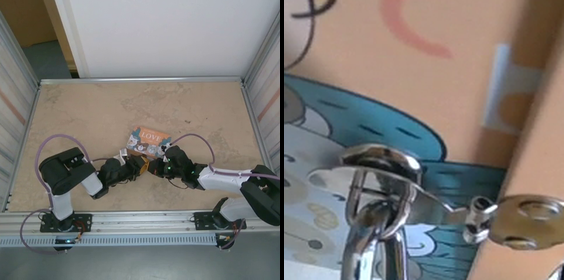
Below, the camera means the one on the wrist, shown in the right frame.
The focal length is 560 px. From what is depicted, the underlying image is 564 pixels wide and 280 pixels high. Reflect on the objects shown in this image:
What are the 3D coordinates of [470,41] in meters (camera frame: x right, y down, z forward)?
(0.005, -0.010, 0.058)

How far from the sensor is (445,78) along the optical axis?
6.4 cm

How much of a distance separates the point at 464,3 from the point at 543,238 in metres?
0.049

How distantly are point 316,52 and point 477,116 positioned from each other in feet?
0.070

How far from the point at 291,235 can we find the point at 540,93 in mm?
81

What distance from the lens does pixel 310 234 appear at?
12.2 cm

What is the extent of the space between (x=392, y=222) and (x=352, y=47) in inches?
1.28

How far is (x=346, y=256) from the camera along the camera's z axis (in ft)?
0.260

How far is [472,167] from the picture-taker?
81mm

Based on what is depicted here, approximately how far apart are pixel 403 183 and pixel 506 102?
2.5 cm

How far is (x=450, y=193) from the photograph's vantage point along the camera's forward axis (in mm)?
89

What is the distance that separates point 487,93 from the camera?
0.214ft

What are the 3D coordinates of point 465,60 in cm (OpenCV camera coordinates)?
(0.4, -0.9, 6.1)

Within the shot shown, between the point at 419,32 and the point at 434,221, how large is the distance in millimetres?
48

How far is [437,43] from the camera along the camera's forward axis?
0.193 ft

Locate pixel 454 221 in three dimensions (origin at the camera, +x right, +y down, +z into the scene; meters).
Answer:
(0.005, 0.014, 0.097)

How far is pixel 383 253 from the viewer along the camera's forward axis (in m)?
0.087

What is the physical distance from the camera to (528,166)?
0.074m
